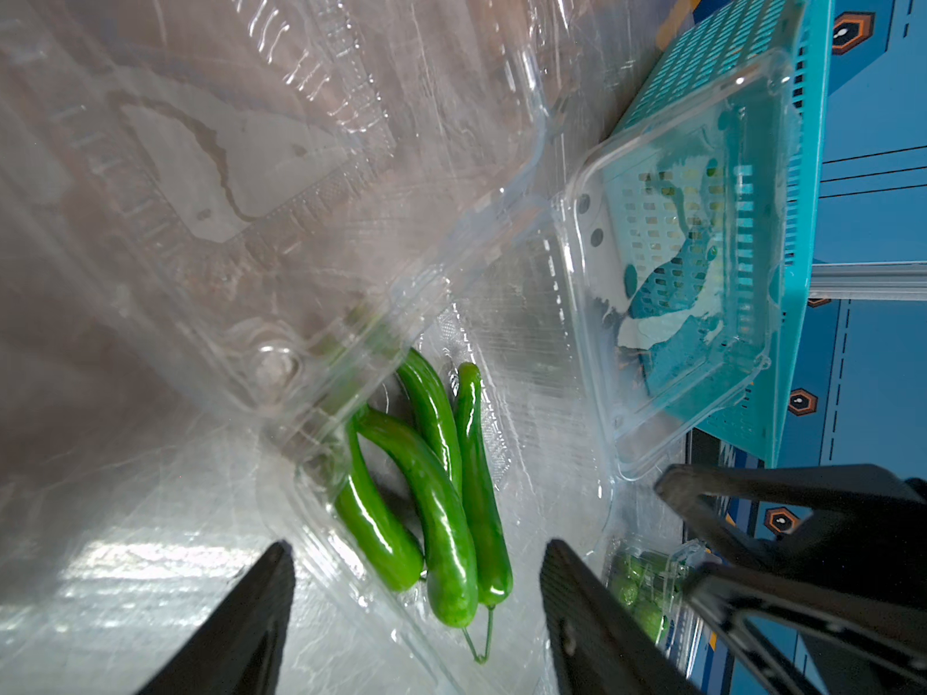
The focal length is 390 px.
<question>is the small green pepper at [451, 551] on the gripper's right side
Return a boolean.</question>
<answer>true</answer>
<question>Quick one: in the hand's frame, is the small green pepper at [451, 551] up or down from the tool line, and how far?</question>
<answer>down by 5.4 cm</answer>
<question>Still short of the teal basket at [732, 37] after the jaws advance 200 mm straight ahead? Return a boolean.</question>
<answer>true</answer>
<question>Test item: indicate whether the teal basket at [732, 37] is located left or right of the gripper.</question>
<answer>right</answer>
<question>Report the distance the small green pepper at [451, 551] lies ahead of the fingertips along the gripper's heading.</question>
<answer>4.2 cm</answer>
